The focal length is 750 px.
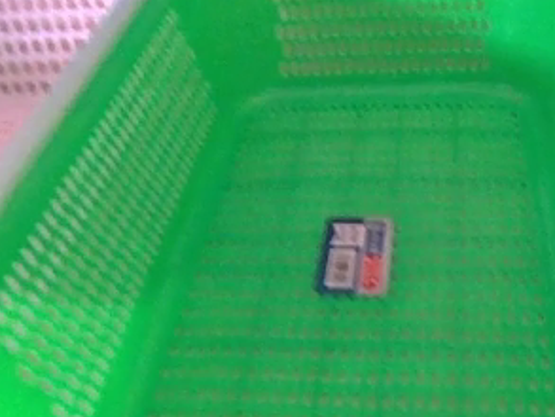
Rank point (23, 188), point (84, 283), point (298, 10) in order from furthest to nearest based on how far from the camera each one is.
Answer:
1. point (298, 10)
2. point (84, 283)
3. point (23, 188)

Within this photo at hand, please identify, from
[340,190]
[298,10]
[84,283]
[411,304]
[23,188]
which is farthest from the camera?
[298,10]

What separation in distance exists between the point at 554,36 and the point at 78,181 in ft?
0.925

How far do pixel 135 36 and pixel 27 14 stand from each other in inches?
5.60

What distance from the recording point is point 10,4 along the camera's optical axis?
1.628 ft

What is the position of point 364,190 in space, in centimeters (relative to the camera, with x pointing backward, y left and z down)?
(-41.0, -4.8, -1.0)

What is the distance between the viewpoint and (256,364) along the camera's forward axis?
1.081 feet

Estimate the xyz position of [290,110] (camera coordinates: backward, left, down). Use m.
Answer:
(-0.481, -0.009, -0.063)

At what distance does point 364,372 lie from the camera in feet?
1.039

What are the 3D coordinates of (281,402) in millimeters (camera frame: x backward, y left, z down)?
(-313, -2, 82)

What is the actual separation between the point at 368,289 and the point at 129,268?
11.3 centimetres

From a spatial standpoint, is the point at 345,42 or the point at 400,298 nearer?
the point at 400,298

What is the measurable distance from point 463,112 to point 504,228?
0.105m

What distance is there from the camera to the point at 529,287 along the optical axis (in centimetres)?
33.8

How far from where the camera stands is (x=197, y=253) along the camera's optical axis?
39.0 centimetres

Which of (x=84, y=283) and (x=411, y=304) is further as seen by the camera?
(x=411, y=304)

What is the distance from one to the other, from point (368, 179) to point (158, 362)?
15.7 cm

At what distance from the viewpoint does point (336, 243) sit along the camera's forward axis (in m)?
0.379

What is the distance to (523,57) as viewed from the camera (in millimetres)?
450

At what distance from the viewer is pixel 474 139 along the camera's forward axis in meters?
0.429

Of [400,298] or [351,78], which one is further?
[351,78]

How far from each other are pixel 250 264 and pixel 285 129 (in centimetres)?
11.8

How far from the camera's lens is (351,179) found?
1.375ft
